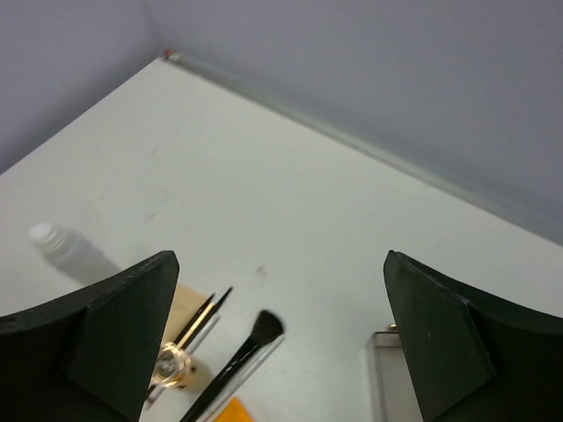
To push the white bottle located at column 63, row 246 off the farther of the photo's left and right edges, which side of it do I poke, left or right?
left
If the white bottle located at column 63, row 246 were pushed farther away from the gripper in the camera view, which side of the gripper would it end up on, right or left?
left
